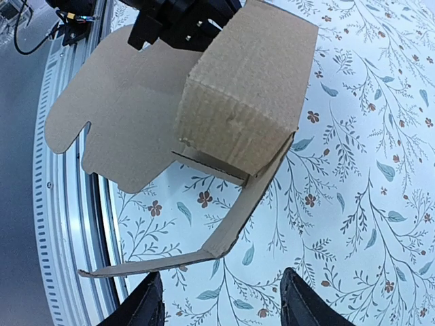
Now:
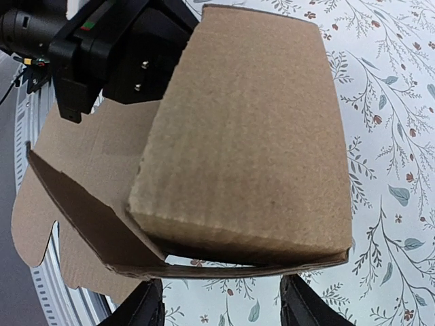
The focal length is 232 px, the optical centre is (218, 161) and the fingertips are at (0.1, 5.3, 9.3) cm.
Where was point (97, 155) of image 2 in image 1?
[136, 81]
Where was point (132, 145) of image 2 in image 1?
[166, 80]
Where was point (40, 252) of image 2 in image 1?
[67, 143]
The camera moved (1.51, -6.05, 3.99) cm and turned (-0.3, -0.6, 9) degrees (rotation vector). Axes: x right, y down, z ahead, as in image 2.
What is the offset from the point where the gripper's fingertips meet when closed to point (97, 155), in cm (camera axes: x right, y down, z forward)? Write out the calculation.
Match in image 1: (136, 81)
Lens distortion: too large to triangulate
Estimated depth ≈ 17.4 cm
Right of the camera ≈ -10.0 cm
Down from the camera ≈ -0.5 cm
Offset = (right, down, depth) - fingertips = (-10.0, -0.5, 17.4) - (0.1, 5.3, 9.3) = (-10.1, -5.8, 8.1) cm
Between the fingers? no
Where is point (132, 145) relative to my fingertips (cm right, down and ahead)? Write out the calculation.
Match in image 1: (166, 80)
Lens distortion: too large to triangulate
Estimated depth ≈ 17.8 cm
Right of the camera ≈ -6.9 cm
Down from the camera ≈ -1.3 cm
Offset = (right, down, depth) - fingertips = (-6.9, -1.3, 17.8) - (0.1, 5.3, 9.3) = (-7.0, -6.6, 8.5) cm
Between the fingers? no
